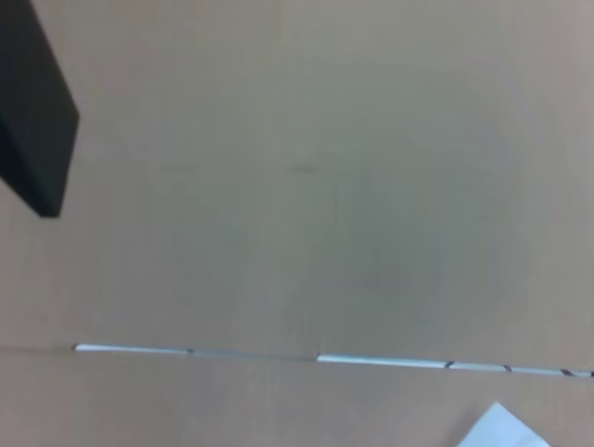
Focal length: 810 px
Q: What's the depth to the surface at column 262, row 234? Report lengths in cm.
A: 29.2 centimeters
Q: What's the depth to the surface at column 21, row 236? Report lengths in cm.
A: 29.2 centimeters
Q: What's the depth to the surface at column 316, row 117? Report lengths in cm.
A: 31.2 centimeters
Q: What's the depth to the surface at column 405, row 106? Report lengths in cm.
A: 31.4 centimeters
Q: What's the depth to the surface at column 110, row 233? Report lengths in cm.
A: 29.2 centimeters
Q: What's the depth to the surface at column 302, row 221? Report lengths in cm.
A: 29.4 centimeters
